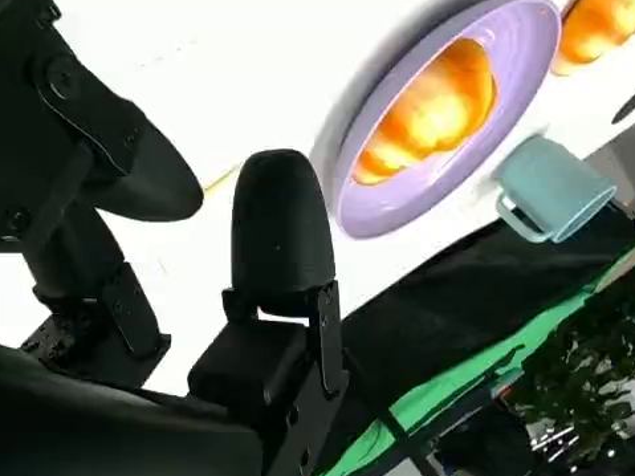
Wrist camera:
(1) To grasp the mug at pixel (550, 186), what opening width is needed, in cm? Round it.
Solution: 11 centimeters
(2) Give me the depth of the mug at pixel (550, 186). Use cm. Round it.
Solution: 52 centimeters
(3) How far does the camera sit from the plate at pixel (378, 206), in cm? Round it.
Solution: 42 centimeters
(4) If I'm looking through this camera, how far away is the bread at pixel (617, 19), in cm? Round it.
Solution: 37 centimeters
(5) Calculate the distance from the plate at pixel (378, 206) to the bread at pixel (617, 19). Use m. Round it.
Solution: 0.21 meters
